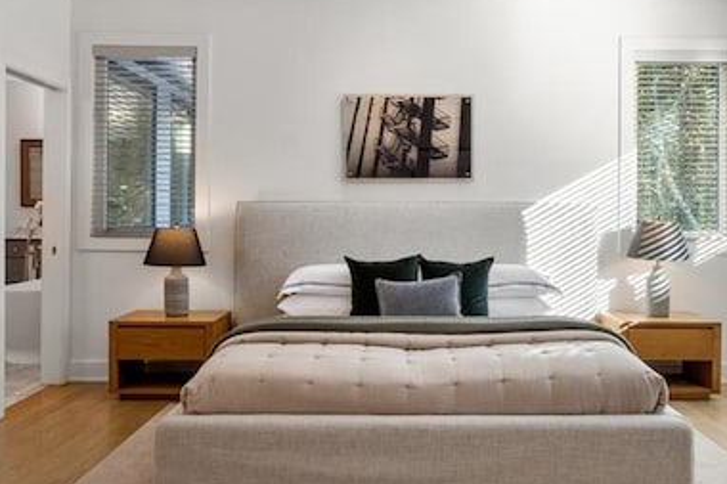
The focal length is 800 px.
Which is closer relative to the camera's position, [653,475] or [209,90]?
[653,475]

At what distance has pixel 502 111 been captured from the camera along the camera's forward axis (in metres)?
5.03

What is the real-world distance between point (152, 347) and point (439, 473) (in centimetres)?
238

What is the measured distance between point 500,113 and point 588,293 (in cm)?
128

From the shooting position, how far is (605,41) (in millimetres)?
4984

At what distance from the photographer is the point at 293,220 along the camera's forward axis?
195 inches

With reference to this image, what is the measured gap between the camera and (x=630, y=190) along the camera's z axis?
16.4ft

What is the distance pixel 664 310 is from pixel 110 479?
3.19 metres

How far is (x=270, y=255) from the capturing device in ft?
16.3

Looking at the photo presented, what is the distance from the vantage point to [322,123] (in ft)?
16.7

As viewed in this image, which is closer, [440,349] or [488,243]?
[440,349]

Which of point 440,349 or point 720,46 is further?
point 720,46

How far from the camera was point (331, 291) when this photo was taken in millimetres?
4519

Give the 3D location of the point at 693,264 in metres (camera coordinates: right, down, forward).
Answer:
(2.12, 0.15, 5.00)

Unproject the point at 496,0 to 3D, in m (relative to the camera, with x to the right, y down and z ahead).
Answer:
(0.85, -1.54, 5.02)

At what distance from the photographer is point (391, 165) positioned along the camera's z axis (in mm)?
5059

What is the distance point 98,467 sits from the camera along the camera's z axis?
11.0 ft

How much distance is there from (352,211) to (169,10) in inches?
68.3

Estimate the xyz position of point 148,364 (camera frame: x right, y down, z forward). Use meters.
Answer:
(-1.36, 0.78, 5.25)

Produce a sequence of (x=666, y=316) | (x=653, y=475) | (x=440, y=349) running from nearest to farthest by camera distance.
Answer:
(x=653, y=475) < (x=440, y=349) < (x=666, y=316)

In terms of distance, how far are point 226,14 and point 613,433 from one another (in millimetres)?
3615

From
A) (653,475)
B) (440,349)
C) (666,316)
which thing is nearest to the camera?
(653,475)

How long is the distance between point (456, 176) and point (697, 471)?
2.43 metres
